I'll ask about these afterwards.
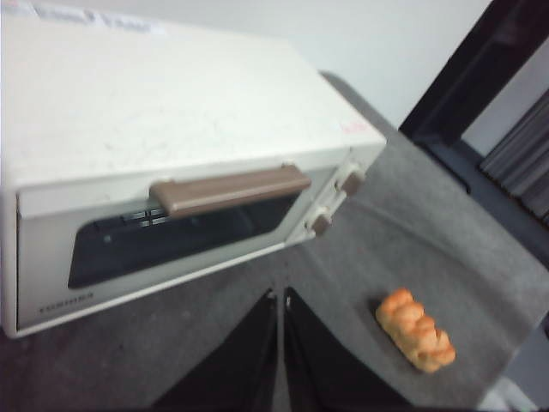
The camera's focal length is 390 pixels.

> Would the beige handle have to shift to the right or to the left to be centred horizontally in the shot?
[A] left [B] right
B
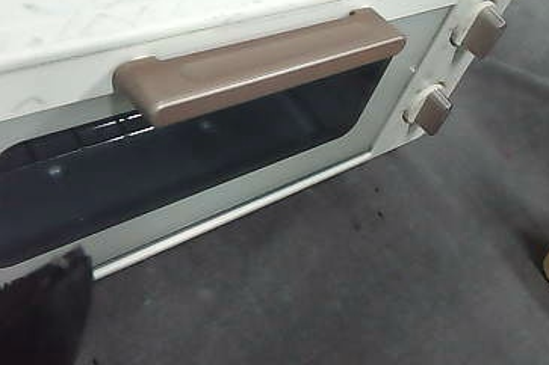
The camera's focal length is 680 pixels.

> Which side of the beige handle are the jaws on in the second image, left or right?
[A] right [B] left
A
